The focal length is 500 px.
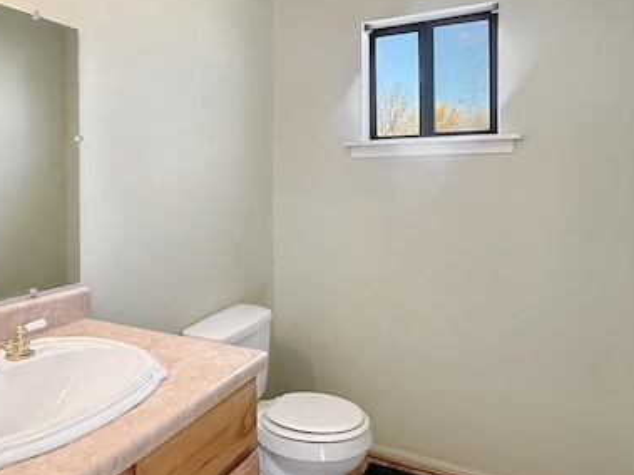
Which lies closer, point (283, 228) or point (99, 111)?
point (99, 111)

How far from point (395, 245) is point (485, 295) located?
407 millimetres

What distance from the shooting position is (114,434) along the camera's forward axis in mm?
808

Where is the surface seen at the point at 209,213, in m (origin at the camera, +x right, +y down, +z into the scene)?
(-0.45, -0.10, 2.02)

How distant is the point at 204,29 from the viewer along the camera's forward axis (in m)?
1.90

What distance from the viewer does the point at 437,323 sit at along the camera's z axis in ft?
7.58

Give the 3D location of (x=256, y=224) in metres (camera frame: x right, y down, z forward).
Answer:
(-0.30, -0.06, 2.38)

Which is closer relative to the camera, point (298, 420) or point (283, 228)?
point (298, 420)

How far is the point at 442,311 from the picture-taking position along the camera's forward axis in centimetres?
229

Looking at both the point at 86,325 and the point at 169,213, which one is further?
the point at 169,213

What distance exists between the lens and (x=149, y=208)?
1682mm

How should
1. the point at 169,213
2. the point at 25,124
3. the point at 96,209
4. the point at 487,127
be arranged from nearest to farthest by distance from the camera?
1. the point at 25,124
2. the point at 96,209
3. the point at 169,213
4. the point at 487,127

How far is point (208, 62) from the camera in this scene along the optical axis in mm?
1938

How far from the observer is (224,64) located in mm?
2049

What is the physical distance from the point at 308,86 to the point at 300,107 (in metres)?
0.11

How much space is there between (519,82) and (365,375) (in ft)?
4.72

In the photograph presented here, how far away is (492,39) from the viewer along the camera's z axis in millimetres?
2124

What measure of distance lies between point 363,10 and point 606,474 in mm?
2091

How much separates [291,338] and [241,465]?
4.59ft

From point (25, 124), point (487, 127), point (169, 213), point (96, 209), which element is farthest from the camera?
point (487, 127)

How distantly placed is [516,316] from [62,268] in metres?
1.74

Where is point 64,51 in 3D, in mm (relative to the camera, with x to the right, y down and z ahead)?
(-732, -539, 1308)

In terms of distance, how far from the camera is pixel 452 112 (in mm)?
2261
